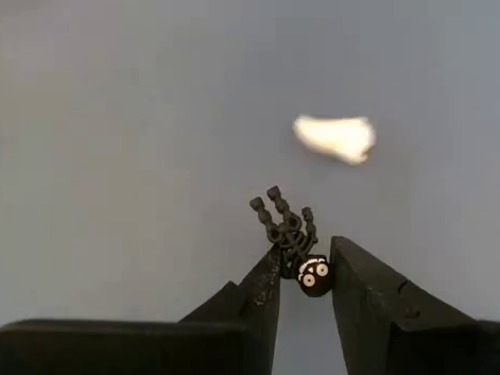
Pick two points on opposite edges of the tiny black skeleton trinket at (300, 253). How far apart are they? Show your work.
Physical size ≈ 3.5 cm
Endpoints: (272, 188), (319, 295)
Size in pixels = √((319 − 272)² + (295 − 188)²) = 117 px
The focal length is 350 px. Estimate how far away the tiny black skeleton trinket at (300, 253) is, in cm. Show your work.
Distance from the camera = focal length × physical size ÷ size in pixels = 350 × 3.5 ÷ 117 = 10.5 cm
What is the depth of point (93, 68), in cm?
15.9
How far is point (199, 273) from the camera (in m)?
0.12
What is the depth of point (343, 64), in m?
0.16
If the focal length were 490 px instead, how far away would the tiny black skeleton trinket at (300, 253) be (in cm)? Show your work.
Distance from the camera = focal length × physical size ÷ size in pixels = 490 × 3.5 ÷ 117 = 14.7 cm
